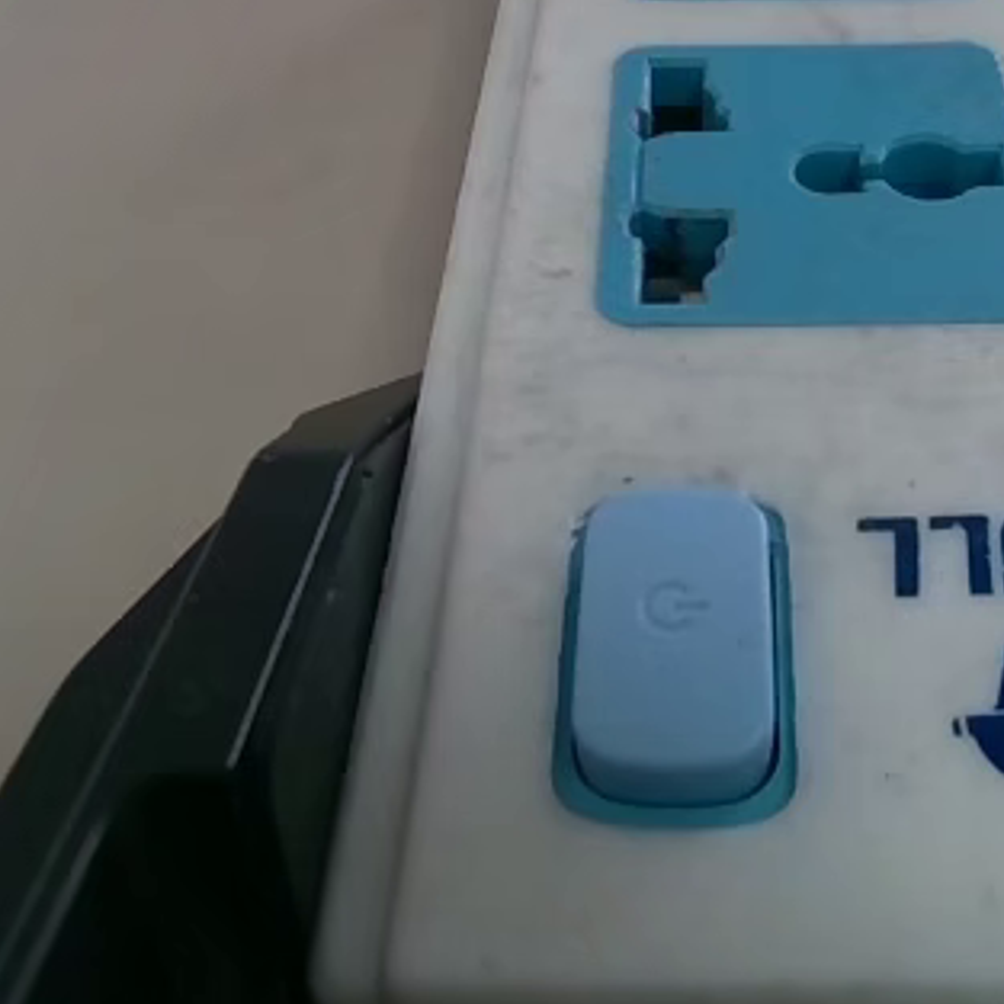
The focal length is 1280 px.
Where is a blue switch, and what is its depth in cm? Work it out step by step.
Location: (675, 655)
Edges: (673, 489), (673, 822)
Size in pixels = 822 - 489 = 333 px
Real size ≈ 1.9 cm
Depth = focal length · real size / size in pixels = 1280 · 1.9 / 333 = 7.3 cm
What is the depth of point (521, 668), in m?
0.072
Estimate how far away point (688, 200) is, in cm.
9.9
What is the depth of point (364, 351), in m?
0.129
